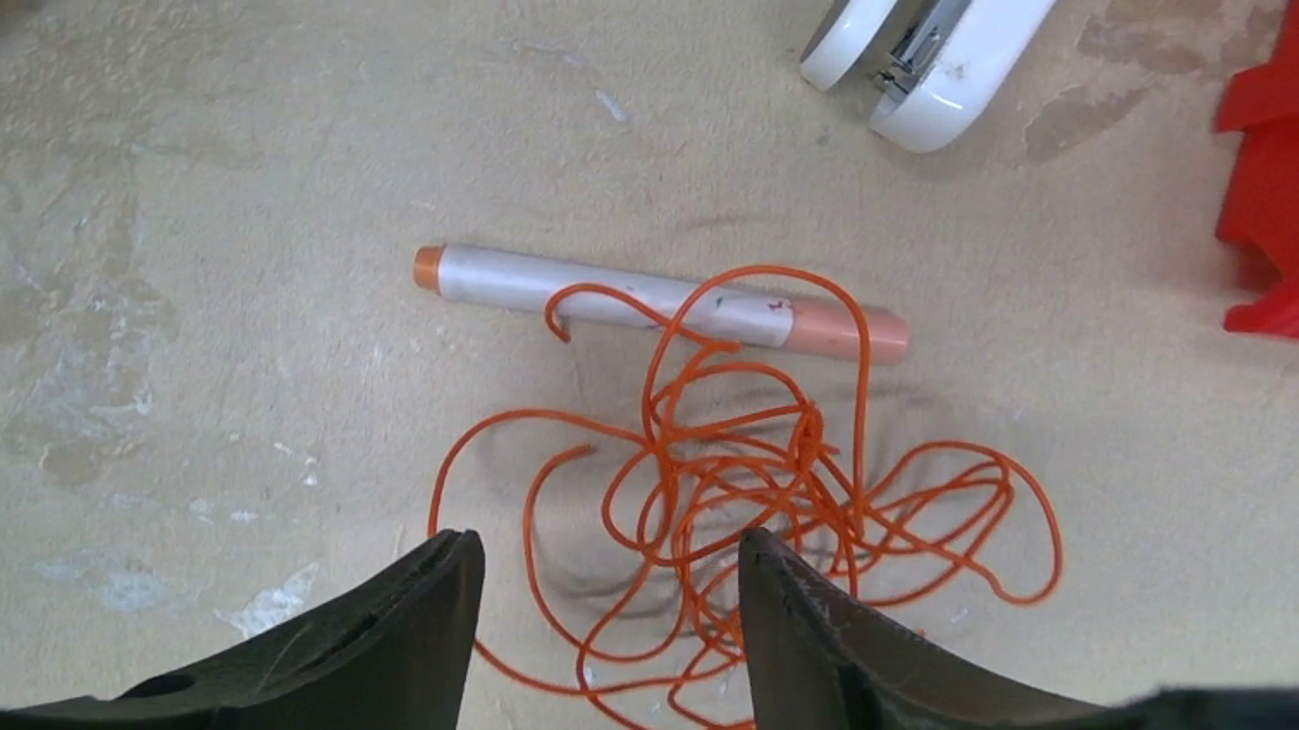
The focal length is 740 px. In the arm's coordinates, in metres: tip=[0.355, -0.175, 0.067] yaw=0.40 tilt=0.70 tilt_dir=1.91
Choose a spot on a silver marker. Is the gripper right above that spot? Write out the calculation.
Silver marker: pixel (663, 302)
Going straight down, the gripper lands at: (605, 488)
Gap right in the picture: about 0.014 m
Gap up in the picture: about 0.049 m
Picture right, in the arm's axes = (cos(yaw), sin(yaw)) = (cos(0.40), sin(0.40)) = (0.921, 0.389)
Picture up, in the arm's axes = (-sin(yaw), cos(yaw)) = (-0.389, 0.921)
Move = gap right * picture right + gap up * picture up = 0.014 * (0.921, 0.389) + 0.049 * (-0.389, 0.921) = (-0.006, 0.051) m
Goal = tip + move = (0.355, -0.175) + (-0.006, 0.051) = (0.349, -0.124) m
Distance to move = sqrt((-0.006)^2 + 0.051^2) = 0.051 m
Lined up (within 0.02 m)? 0.051 >= 0.02, so no
